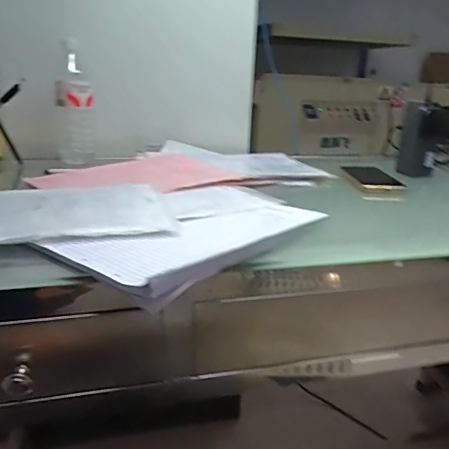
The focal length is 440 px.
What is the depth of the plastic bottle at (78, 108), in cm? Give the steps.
Edge pixels: (74, 37), (75, 165)
Actual size ~ 24.1 cm
Apparent size = sqrt((75 - 74)**2 + (165 - 37)**2) = 128 px
Distance from the camera = focal length * actual size / apparent size = 440 * 24.1 / 128 = 82.8 cm
